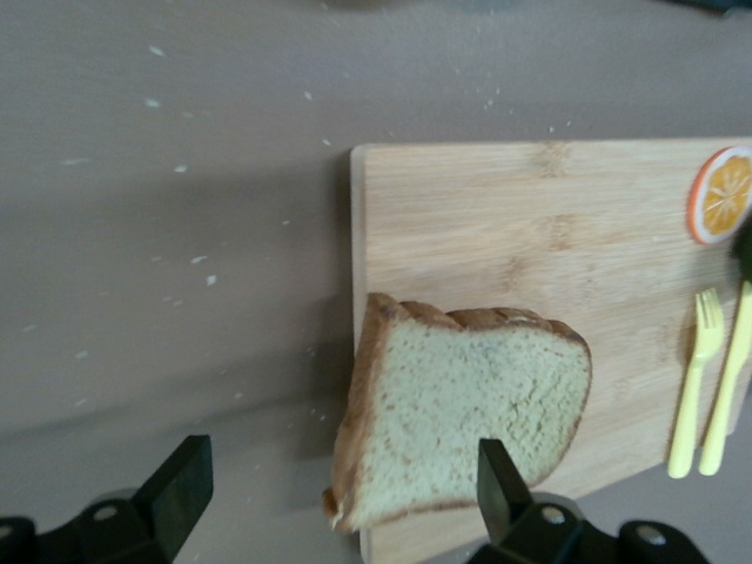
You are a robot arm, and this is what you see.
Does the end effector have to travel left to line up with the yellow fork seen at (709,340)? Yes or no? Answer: No
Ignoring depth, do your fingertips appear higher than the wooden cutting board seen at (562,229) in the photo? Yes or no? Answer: No
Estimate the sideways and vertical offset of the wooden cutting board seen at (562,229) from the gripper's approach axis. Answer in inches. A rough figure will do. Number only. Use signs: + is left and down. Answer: [-4, -3]
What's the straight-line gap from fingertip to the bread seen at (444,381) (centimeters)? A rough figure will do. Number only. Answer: 6
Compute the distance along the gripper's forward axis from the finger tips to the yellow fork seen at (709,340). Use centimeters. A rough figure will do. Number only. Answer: 14
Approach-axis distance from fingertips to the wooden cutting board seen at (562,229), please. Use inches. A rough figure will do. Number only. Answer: 3
